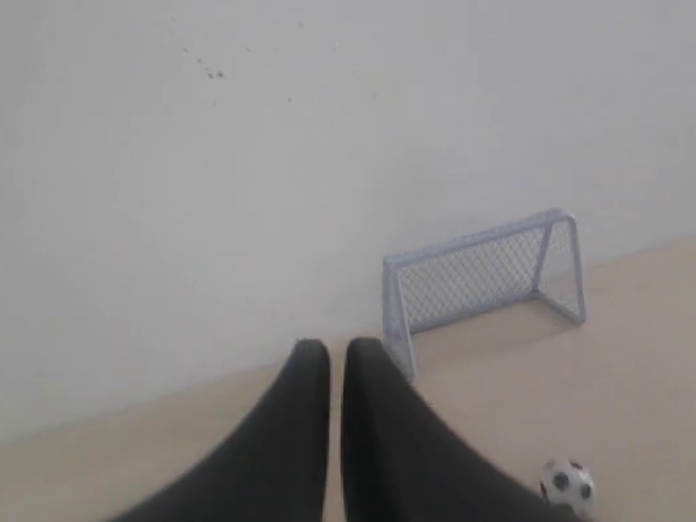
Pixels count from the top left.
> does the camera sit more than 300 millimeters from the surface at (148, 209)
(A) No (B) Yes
(B) Yes
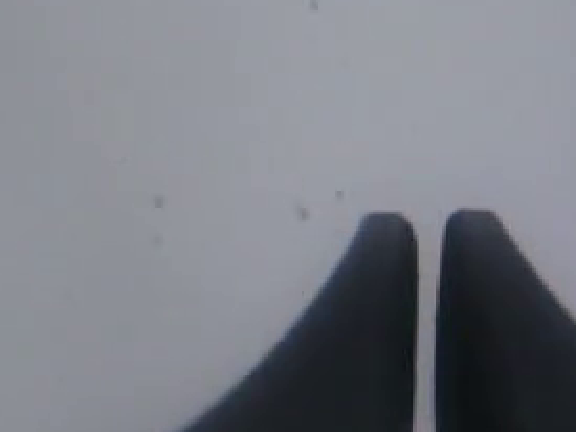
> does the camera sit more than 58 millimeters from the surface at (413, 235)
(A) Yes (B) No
(A) Yes
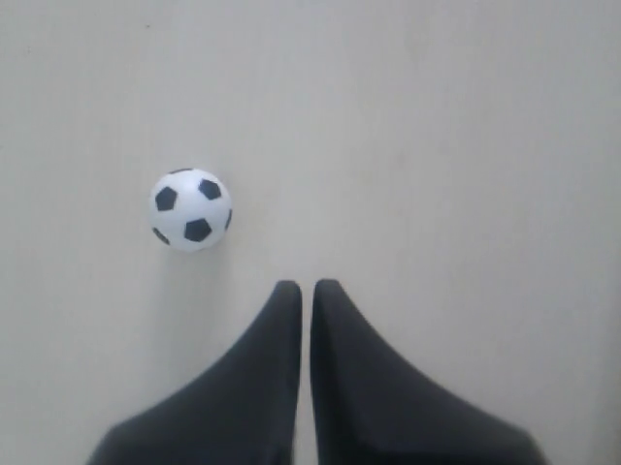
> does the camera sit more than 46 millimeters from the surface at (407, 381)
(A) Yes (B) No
(A) Yes
